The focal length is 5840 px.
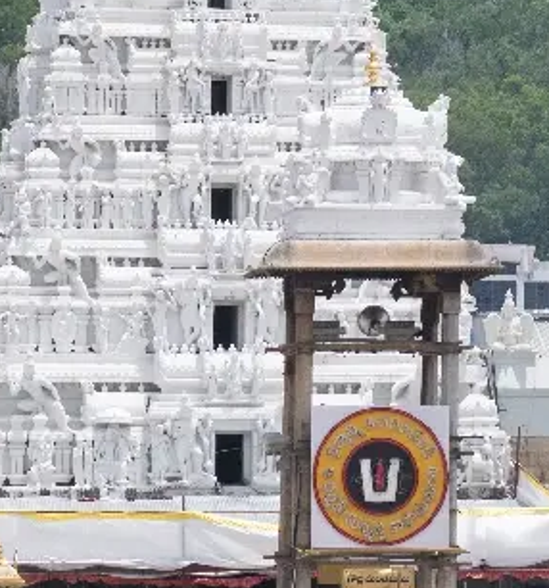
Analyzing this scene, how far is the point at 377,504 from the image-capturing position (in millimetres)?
70828

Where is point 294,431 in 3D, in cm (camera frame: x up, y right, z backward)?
(-167, 25, -7101)

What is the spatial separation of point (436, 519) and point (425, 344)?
222 cm

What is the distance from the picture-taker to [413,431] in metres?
71.3

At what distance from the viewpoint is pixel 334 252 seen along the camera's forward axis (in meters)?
71.6

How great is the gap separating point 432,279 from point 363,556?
3.89 m

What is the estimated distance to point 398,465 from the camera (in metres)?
71.1

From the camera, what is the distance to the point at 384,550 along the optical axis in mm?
70517

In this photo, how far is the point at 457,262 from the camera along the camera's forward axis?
71.7 metres

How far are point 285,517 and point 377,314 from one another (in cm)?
301

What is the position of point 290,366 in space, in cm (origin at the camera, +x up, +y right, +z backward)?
(-88, 20, -7119)

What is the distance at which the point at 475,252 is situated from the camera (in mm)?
72009

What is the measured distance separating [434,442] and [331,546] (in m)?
1.97

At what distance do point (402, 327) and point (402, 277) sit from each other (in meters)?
1.18

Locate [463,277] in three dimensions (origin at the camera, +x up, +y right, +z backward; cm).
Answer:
(20, 233, -7201)

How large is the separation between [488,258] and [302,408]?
10.3 ft

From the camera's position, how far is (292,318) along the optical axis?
71128 millimetres

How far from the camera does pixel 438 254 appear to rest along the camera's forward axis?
236 ft
